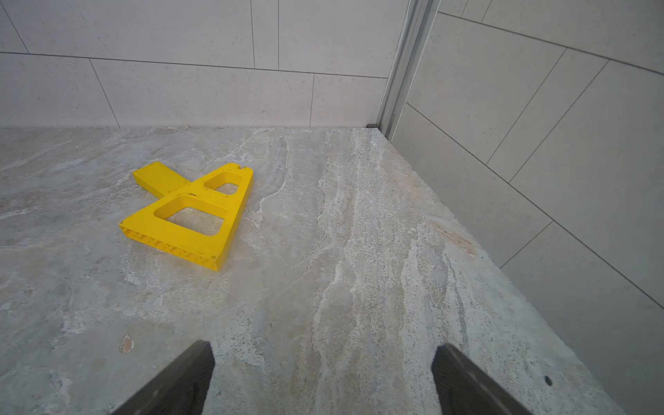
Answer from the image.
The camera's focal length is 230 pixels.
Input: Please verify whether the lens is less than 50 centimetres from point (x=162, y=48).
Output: Yes
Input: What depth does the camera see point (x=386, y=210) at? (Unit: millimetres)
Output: 292 millimetres
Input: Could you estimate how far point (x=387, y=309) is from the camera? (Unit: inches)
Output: 7.9 inches
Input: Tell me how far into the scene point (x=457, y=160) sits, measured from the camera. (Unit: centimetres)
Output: 33.4 centimetres
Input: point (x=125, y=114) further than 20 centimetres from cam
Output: Yes
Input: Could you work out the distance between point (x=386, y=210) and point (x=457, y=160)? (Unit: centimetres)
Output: 14.0 centimetres
